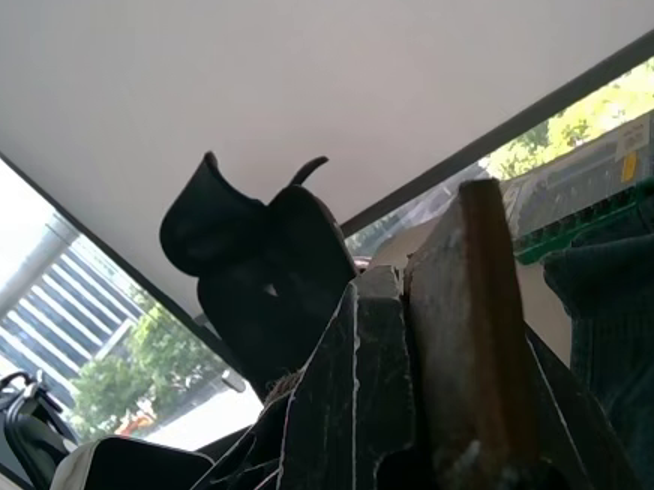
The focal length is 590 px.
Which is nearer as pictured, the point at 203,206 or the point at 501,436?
the point at 501,436

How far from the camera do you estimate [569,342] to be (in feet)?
1.29

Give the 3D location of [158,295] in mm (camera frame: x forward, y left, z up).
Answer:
(1577, 432, -131)

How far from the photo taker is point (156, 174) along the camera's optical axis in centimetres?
130.2

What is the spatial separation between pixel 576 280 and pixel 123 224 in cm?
127.9

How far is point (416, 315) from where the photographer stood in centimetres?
7.3

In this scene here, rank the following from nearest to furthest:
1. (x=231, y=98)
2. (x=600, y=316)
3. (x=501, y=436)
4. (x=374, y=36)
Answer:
(x=501, y=436) < (x=600, y=316) < (x=374, y=36) < (x=231, y=98)

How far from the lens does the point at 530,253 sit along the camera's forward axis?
0.52 m

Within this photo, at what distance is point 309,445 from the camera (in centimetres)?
6.4

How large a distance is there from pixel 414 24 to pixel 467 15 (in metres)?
0.08

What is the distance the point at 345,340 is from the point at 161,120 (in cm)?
120.5

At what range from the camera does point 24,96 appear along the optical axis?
4.438 feet

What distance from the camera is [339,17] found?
0.88 metres

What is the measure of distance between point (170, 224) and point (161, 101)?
0.816 ft

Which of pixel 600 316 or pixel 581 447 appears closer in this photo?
pixel 581 447

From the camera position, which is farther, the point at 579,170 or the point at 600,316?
the point at 579,170

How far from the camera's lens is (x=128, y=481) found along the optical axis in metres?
0.19

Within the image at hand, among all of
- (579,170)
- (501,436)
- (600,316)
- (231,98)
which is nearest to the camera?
(501,436)

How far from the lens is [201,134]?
1166 millimetres

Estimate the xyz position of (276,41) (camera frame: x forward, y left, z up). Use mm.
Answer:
(962, 80, 334)

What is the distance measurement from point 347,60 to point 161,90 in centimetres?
42.6

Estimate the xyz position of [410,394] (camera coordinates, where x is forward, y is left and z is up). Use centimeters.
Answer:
(6.6, -0.9, -1.7)

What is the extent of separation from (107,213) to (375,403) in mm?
1512
